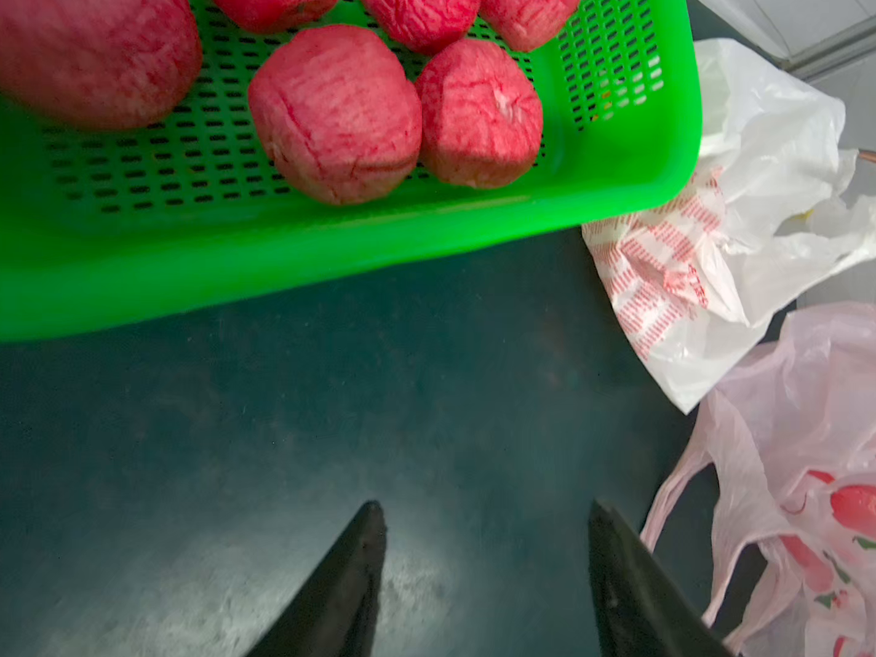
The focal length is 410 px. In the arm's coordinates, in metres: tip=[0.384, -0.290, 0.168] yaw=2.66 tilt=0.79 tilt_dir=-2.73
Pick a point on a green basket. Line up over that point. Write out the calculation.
Green basket: pixel (288, 270)
Going straight down, the gripper lands at: (338, 428)
Offset right in the picture ≈ -0.039 m
Offset up in the picture ≈ 0.063 m
Picture right, in the arm's axes = (cos(yaw), sin(yaw)) = (cos(2.66), sin(2.66)) = (-0.886, 0.463)
Picture up, in the arm's axes = (-sin(yaw), cos(yaw)) = (-0.463, -0.886)
Move = offset right × picture right + offset up × picture up = -0.039 × (-0.886, 0.463) + 0.063 × (-0.463, -0.886) = (0.005, -0.074) m
Goal = tip + move = (0.384, -0.290) + (0.005, -0.074) = (0.389, -0.364) m
Distance to move = √(0.005² + (-0.074)²) = 0.074 m
Lined up before moving (within 0.02 m)? 0.074 ≥ 0.02, so no
